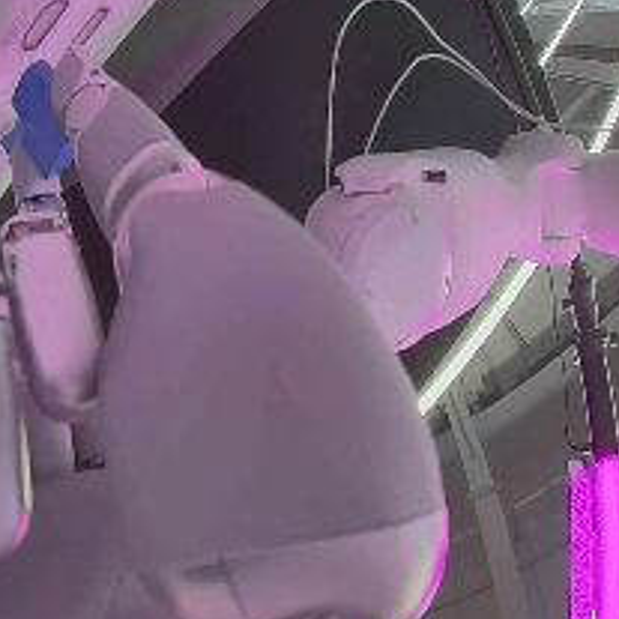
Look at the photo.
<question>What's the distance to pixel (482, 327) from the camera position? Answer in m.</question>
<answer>2.514 m.</answer>
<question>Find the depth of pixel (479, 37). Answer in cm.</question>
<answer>65.3 cm.</answer>
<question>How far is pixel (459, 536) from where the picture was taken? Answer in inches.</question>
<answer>110.9 in.</answer>
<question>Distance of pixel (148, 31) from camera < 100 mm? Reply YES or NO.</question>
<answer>NO.</answer>
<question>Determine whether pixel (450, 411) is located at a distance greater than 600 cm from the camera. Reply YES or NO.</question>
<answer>NO.</answer>
